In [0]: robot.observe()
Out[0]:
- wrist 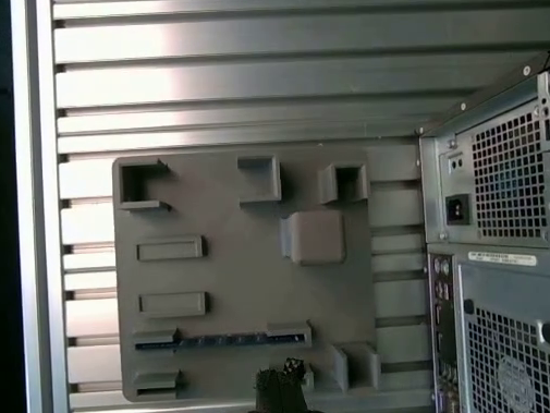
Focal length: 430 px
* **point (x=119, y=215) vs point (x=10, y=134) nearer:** point (x=119, y=215)
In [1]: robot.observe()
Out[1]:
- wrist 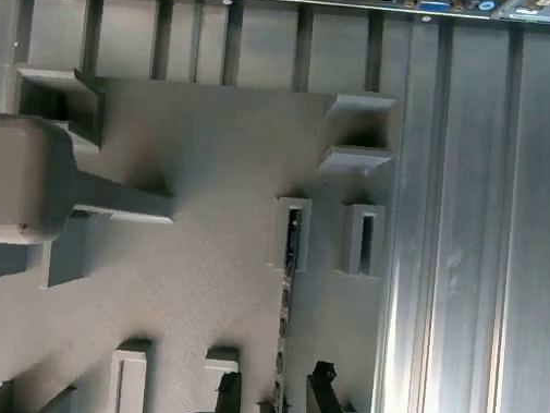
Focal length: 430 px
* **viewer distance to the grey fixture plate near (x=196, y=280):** 22.7 centimeters
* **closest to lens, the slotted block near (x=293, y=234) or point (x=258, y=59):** the slotted block near (x=293, y=234)
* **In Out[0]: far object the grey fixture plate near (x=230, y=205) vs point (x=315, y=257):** the grey fixture plate near (x=230, y=205)
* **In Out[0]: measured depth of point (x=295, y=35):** 38.8 centimeters
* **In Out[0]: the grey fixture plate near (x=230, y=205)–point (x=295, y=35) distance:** 16.2 centimeters
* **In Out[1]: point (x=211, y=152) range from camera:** 23.1 centimeters
